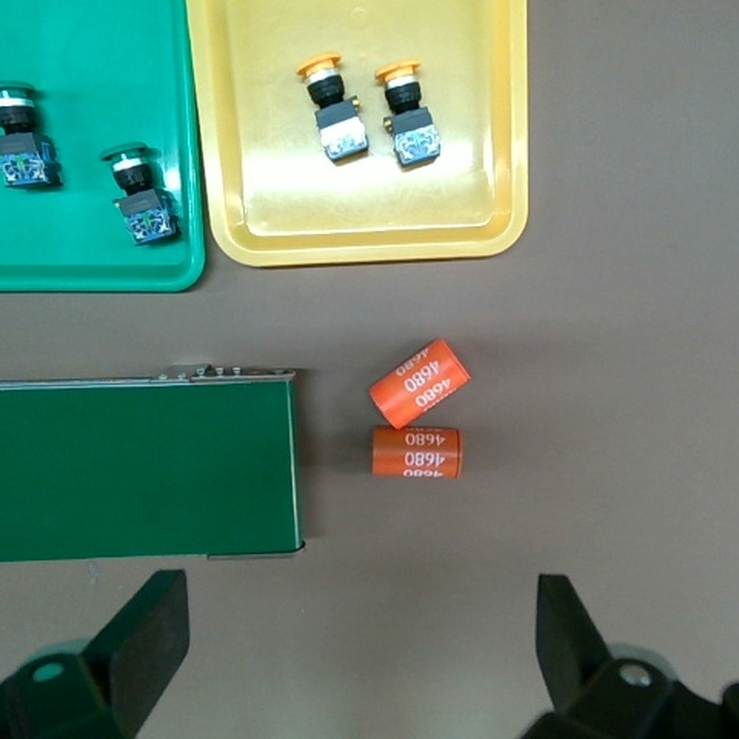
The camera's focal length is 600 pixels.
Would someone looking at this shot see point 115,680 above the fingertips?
No.

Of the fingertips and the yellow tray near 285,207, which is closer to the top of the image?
The yellow tray near 285,207 is closer to the top edge than the fingertips.

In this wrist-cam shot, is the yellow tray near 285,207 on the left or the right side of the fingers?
I'd say left.

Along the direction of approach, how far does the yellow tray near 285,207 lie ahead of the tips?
37.5 cm.

